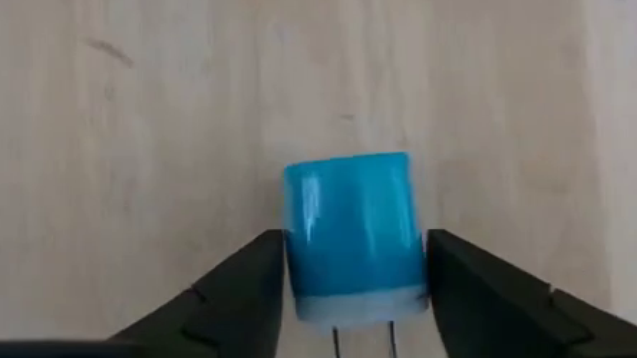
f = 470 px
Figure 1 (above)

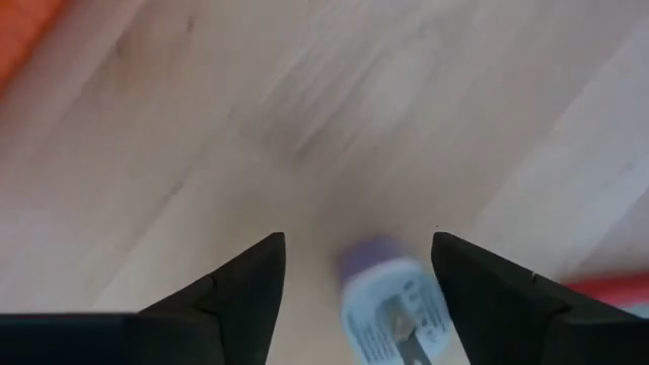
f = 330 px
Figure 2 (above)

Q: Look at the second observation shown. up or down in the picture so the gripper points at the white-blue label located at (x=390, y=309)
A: Down
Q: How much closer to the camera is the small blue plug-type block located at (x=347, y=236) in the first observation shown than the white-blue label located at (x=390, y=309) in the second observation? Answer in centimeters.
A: 2.7 cm
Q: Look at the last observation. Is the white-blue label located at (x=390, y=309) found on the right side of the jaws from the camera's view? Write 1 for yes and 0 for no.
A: 1
